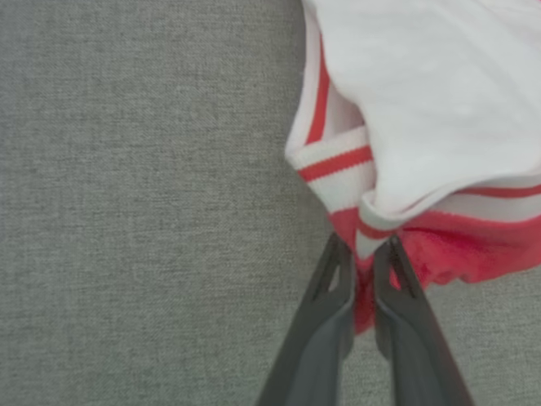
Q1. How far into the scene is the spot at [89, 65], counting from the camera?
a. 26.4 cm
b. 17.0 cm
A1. b

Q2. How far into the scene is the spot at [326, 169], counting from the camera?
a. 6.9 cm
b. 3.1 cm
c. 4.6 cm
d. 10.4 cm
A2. d

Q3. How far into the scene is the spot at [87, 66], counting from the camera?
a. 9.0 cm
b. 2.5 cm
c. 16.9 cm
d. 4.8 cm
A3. c

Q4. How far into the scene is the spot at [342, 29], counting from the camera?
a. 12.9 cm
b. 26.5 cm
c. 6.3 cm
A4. a

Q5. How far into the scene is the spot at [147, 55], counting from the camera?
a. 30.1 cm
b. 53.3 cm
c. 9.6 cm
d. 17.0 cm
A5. d

